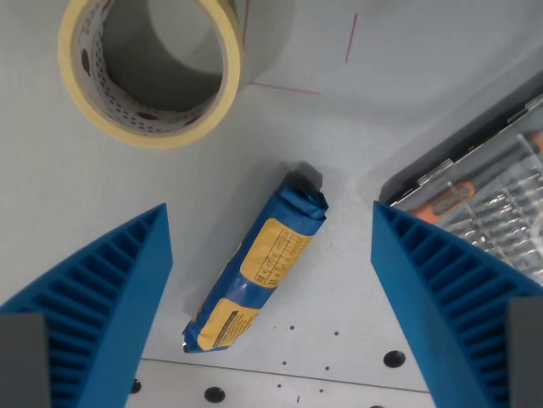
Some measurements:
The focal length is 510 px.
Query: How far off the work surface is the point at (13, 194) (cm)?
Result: 0.0 cm
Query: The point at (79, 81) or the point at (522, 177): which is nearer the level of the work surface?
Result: the point at (522, 177)
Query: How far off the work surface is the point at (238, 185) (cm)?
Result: 0.0 cm
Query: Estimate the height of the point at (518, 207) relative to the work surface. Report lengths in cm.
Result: 1.7 cm
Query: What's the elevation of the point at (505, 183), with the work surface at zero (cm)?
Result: 1.5 cm
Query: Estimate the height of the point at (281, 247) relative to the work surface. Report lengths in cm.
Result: 2.9 cm
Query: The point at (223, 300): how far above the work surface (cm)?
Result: 2.7 cm
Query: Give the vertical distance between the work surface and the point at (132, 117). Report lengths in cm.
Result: 3.0 cm
